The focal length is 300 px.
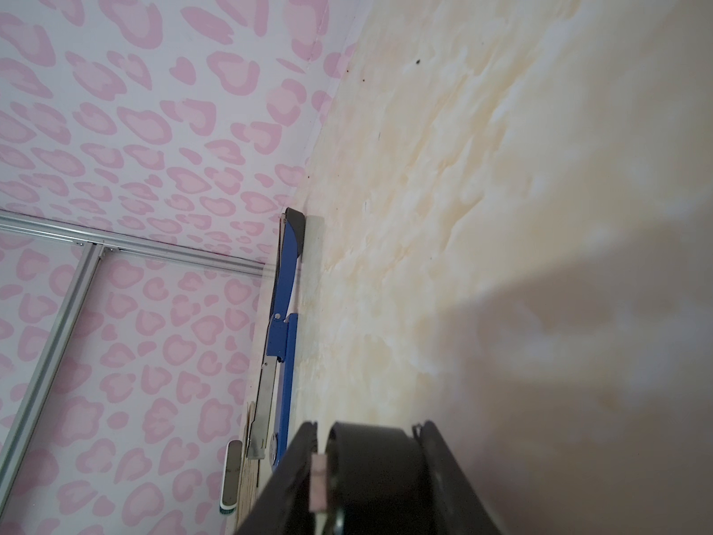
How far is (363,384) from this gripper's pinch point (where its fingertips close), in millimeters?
80

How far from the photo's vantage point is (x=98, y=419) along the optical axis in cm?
66.2

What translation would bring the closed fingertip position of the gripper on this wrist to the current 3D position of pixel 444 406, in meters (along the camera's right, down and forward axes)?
(0.031, -0.002, 0.016)

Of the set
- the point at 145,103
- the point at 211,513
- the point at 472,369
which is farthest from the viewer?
the point at 211,513

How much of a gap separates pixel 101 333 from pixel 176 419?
25.6 cm

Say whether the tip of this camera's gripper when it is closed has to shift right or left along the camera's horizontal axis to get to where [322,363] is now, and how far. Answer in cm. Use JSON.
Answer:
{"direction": "left", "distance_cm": 2.9}

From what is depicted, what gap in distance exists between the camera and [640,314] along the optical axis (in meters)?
0.062

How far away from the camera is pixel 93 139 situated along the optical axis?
512 millimetres

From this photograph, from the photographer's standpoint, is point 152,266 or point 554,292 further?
point 152,266

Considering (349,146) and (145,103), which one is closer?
(349,146)

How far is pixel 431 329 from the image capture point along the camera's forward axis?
0.411 ft

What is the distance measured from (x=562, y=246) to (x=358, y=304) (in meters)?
0.134

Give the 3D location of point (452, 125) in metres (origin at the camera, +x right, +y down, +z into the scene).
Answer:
(0.044, -0.061, 0.136)

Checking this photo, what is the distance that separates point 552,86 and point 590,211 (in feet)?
0.141

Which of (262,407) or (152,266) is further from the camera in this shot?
(152,266)

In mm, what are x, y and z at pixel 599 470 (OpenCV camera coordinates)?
(53, 42, 64)

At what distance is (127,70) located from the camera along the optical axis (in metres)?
0.409

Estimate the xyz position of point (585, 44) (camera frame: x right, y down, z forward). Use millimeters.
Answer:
(66, -60, 84)

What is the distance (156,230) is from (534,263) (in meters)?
0.864

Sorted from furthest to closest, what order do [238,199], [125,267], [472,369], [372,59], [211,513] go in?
[125,267] > [211,513] > [238,199] > [372,59] > [472,369]

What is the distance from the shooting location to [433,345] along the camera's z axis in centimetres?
12.2

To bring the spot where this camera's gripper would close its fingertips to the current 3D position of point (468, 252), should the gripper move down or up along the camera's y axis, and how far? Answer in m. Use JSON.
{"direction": "up", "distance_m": 0.056}

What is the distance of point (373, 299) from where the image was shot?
0.179m

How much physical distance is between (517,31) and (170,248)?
88.7 centimetres

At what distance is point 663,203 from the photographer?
6.1cm

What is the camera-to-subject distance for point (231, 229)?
73.7cm

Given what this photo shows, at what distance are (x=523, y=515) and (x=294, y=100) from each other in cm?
47.2
